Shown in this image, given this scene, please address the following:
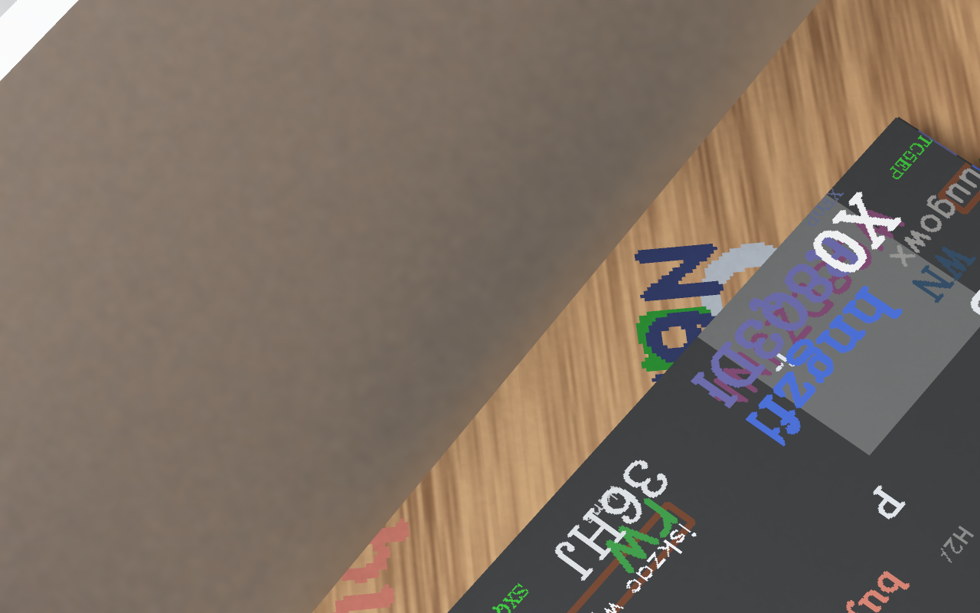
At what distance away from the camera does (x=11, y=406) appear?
44.4cm

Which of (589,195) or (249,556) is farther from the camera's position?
(589,195)

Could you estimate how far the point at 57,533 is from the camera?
18.92 inches

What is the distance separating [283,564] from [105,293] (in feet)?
0.43

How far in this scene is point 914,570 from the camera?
58.2cm

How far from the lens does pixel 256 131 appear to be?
1.524 feet

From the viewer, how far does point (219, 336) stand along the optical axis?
0.49 m

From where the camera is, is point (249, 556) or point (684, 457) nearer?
point (249, 556)

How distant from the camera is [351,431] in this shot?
565 millimetres

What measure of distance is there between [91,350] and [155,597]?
0.269 ft

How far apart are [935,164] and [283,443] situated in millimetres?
156

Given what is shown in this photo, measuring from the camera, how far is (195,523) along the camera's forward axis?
526mm

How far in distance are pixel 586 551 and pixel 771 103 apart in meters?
0.12

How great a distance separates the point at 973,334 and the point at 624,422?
6.8 centimetres

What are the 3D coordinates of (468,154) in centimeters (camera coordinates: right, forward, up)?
(-0.4, 54.2, 2.5)

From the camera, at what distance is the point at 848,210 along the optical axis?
621 mm

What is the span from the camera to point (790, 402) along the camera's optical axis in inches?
23.62

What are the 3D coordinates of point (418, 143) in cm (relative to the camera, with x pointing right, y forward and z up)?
(-1.1, 52.0, 2.6)

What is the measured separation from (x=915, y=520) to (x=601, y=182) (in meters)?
0.09

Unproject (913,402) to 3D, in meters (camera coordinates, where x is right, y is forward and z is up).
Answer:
(0.078, 0.600, -0.018)
